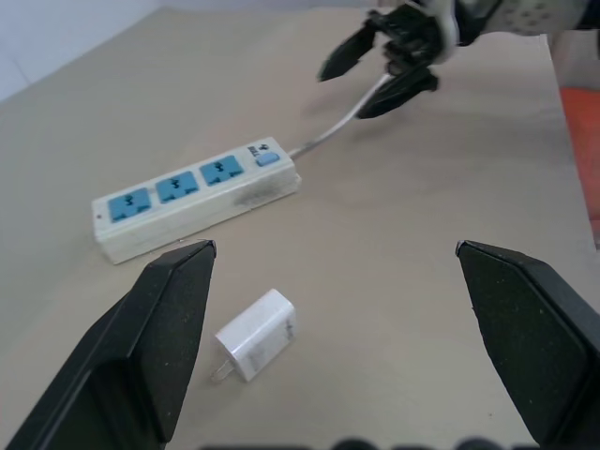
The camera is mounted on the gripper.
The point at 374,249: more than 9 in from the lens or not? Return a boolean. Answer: True
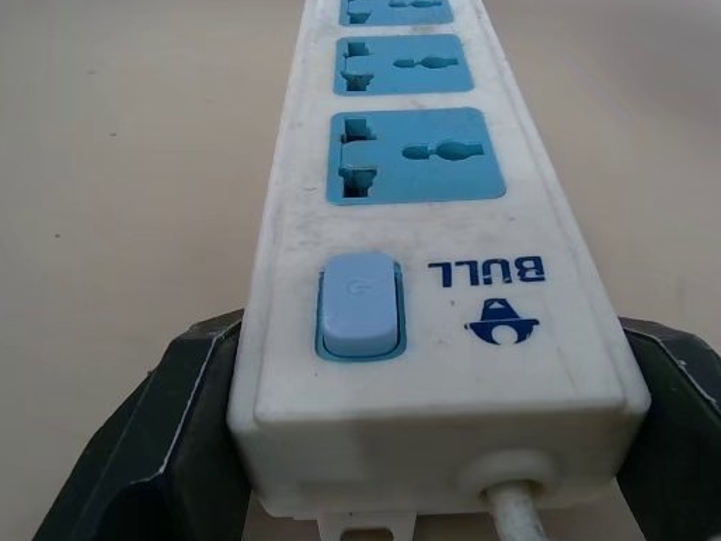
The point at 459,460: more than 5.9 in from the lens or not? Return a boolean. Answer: False
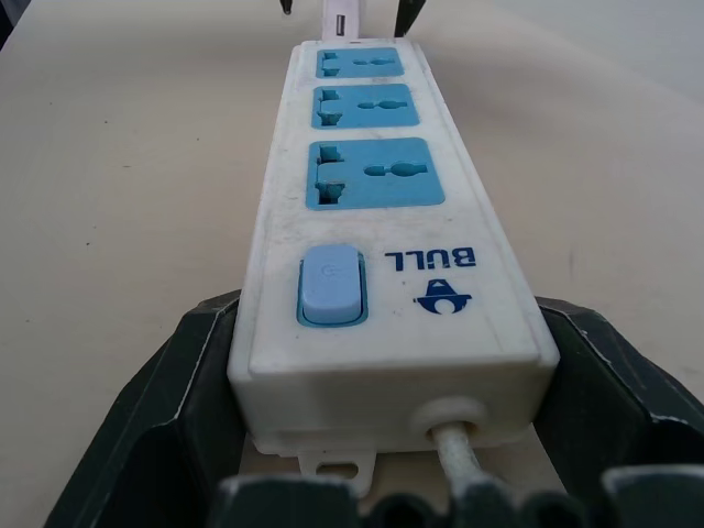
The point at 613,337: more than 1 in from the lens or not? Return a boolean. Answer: True
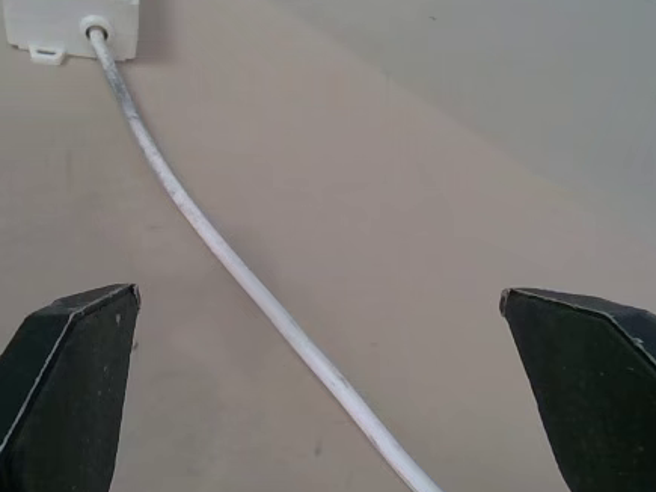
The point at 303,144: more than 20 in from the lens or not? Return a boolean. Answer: False
